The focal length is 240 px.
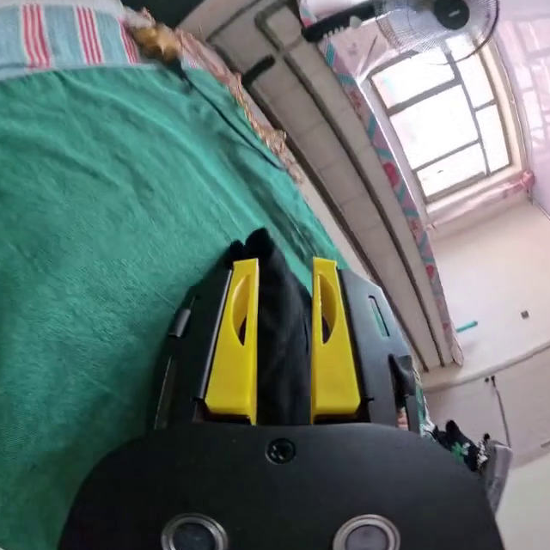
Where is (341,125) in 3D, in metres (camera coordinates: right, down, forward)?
(0.339, -0.776, 1.079)

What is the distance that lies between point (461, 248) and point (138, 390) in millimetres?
4289

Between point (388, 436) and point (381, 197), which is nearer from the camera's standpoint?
point (388, 436)

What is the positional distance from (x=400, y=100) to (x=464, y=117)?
103.5cm

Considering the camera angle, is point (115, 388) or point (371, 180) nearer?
point (115, 388)

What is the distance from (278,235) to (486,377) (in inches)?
123.98

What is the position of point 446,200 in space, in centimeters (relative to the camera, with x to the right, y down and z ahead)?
(273.9, -117.5, 316.6)

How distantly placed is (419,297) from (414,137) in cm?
250.9

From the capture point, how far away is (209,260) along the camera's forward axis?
30.4 cm

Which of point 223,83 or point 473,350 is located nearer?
point 223,83

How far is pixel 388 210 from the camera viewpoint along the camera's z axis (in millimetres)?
1361

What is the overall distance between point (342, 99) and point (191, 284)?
3.985 feet

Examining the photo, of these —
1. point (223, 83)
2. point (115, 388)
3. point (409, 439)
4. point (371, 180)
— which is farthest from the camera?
point (371, 180)

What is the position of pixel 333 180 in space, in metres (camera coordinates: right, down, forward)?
(0.334, -0.545, 1.313)

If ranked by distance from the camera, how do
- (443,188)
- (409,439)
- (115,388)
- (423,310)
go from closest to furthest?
1. (409,439)
2. (115,388)
3. (423,310)
4. (443,188)

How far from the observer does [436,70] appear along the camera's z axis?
201.6 centimetres

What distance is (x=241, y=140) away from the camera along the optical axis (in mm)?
464

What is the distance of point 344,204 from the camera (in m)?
1.400

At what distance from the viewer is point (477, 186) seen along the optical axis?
288.2 centimetres

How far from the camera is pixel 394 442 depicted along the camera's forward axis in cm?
4.7

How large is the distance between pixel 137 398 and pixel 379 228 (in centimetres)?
156.9

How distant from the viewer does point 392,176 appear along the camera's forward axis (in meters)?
1.207

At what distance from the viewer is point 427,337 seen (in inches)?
85.25
